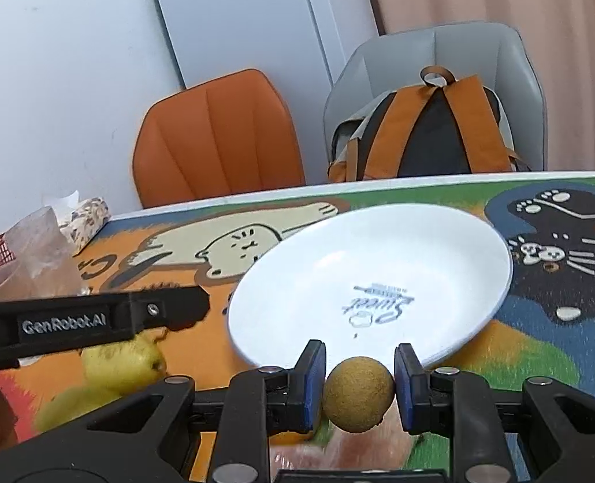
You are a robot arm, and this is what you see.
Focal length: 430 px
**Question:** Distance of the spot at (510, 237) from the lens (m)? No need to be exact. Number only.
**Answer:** 0.35

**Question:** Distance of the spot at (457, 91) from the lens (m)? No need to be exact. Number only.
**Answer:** 0.72

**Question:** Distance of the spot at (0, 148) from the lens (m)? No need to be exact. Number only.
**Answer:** 0.81

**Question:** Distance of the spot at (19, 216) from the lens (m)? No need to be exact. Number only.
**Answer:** 0.86

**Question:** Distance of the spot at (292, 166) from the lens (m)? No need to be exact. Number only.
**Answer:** 1.13

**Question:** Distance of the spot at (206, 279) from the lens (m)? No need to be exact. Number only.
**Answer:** 0.46

